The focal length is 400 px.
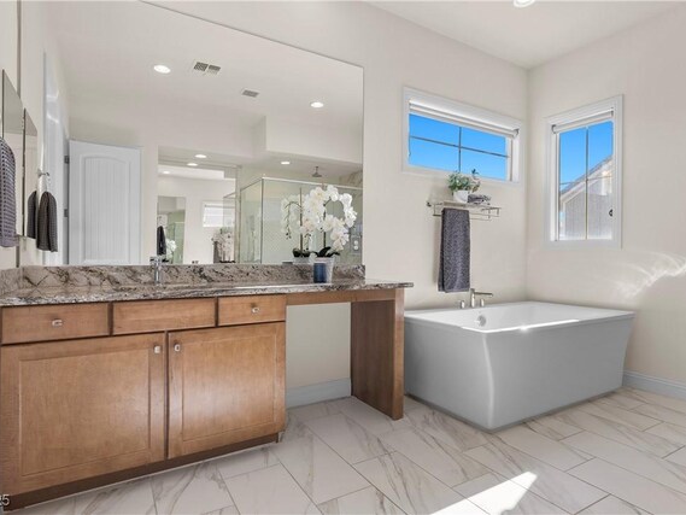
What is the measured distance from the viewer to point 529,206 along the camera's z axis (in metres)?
4.01

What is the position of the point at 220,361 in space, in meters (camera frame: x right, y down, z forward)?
(-0.59, 0.49, 1.87)

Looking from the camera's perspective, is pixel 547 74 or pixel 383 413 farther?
pixel 547 74

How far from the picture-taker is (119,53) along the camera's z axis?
2.15 metres

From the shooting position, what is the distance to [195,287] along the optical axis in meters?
1.96

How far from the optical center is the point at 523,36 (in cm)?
344

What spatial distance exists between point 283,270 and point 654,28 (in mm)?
3399

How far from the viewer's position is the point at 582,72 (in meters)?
3.63

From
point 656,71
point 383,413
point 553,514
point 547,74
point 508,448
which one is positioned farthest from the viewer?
point 547,74

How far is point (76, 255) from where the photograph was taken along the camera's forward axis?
204cm

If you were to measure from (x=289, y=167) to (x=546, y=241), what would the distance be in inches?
104

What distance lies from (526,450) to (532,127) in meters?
3.09

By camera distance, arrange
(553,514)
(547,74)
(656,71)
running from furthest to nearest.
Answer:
(547,74) > (656,71) > (553,514)

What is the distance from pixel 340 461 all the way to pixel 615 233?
294cm

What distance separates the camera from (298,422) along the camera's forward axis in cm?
245

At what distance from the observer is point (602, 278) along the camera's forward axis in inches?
137

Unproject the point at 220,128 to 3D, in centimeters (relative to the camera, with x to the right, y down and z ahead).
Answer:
(-76, -80, 244)

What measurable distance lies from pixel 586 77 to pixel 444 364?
2916mm

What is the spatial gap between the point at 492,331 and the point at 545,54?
2.91 metres

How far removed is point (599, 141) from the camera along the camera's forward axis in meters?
3.62

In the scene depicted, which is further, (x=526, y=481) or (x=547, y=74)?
(x=547, y=74)

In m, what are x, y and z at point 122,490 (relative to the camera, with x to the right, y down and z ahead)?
(-0.96, 1.01, 1.69)

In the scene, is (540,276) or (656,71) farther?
(540,276)
